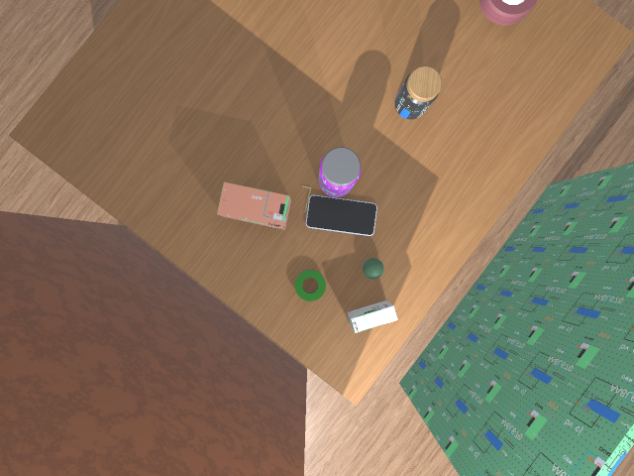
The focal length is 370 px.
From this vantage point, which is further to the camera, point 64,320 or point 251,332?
point 251,332

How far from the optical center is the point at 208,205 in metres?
0.772

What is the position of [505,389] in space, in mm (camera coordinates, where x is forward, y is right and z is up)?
(939, 473, -379)

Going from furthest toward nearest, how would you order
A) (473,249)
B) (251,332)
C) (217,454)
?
(251,332) → (473,249) → (217,454)

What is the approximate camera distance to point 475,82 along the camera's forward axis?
788 millimetres

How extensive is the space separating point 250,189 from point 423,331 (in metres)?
1.065

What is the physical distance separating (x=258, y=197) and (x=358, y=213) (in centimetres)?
20.7

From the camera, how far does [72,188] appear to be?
1481 millimetres

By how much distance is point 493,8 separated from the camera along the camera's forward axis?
0.759m

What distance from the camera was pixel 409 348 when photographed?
1.487 m

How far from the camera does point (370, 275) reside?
736mm

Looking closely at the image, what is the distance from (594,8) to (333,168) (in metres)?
0.689

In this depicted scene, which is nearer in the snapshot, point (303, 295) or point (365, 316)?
point (365, 316)

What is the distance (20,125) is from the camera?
2.526 feet

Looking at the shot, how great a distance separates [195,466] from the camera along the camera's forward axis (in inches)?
23.49

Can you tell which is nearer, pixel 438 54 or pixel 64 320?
pixel 64 320

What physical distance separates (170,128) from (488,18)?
70.2 centimetres

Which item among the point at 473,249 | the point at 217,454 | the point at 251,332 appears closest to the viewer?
the point at 217,454

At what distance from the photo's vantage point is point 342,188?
0.660m

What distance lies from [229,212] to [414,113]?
16.19 inches

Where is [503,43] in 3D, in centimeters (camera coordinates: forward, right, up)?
(79.1, 39.4, 41.1)

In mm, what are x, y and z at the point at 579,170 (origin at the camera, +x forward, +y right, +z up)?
(1516, 1060, 275)

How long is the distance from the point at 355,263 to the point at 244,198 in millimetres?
259
